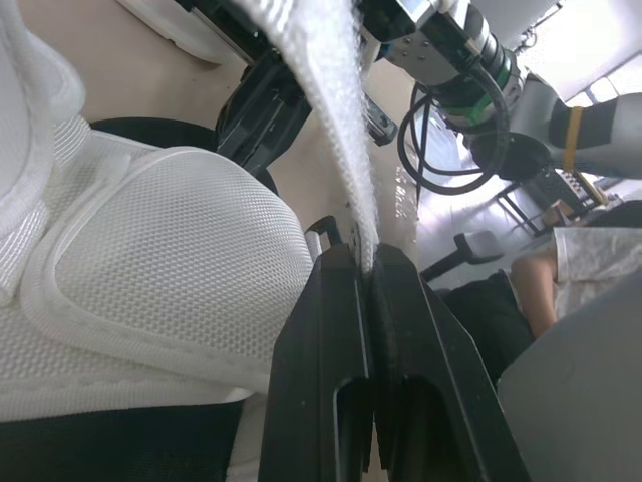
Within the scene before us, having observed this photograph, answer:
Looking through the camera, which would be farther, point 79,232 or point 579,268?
point 579,268

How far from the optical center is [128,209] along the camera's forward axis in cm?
10.3

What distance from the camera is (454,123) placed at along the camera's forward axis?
322 mm

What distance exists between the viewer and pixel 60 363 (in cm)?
8.0

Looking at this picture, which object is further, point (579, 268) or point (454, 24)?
point (579, 268)

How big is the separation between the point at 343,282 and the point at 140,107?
0.18m

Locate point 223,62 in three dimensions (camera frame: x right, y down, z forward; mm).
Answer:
(-67, -115, 258)

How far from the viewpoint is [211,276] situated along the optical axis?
96 millimetres

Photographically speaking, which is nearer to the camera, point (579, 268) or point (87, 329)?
point (87, 329)

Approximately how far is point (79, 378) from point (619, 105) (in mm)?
381

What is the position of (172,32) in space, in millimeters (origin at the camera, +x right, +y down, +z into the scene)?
(-91, -122, 233)

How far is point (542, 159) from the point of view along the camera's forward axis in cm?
31.9

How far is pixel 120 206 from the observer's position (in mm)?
103

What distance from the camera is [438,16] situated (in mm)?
237

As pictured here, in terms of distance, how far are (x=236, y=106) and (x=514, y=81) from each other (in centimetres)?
23.0

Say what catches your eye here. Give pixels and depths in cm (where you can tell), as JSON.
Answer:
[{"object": "person", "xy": [577, 265], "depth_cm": 93.6}, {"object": "strap", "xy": [336, 121]}]

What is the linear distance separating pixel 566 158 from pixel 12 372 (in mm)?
371

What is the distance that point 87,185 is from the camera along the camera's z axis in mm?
106
